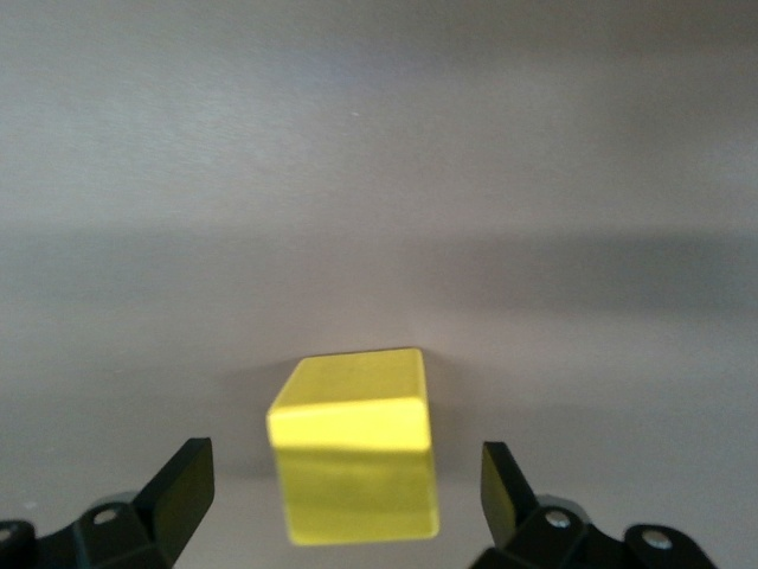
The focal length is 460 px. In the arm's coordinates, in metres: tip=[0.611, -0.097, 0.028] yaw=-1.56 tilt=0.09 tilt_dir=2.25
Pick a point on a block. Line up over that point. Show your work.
Block: at (355, 462)
Spot straight below the gripper: (351, 453)
Gap right in the image ≈ 0.003 m
Gap up in the image ≈ 0.007 m
Image right, in the arm's axes = (cos(yaw), sin(yaw)) = (cos(-1.56), sin(-1.56)) = (0.011, -1.000)
Image up, in the arm's axes = (-sin(yaw), cos(yaw)) = (1.000, 0.011)
Move = gap right × image right + gap up × image up = 0.003 × (0.011, -1.000) + 0.007 × (1.000, 0.011) = (0.007, -0.003) m
Target = tip + move = (0.611, -0.097) + (0.007, -0.003) = (0.618, -0.100) m
Distance to move = √(0.007² + (-0.003)²) = 0.008 m
Lined up already (within 0.02 m)? 0.008 < 0.02, so yes
